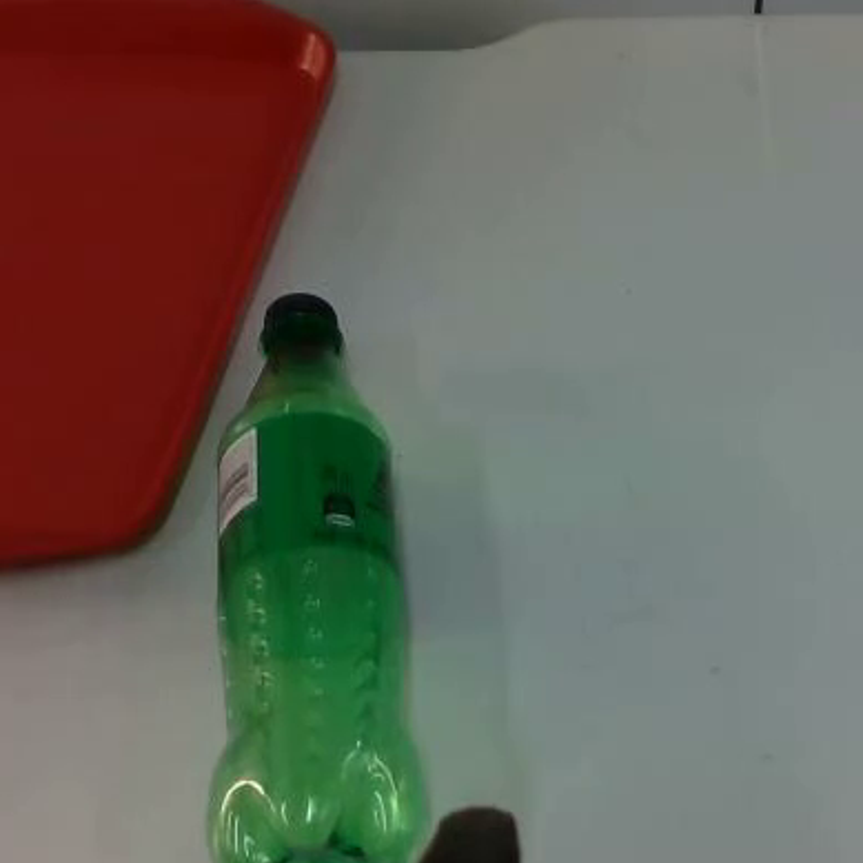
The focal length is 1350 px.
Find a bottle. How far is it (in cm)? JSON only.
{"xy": [309, 628], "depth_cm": 40.5}
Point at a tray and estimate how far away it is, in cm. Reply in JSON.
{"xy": [52, 251], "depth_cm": 60.1}
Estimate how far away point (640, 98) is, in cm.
67.4
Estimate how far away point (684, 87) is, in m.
0.679
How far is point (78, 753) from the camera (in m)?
0.440
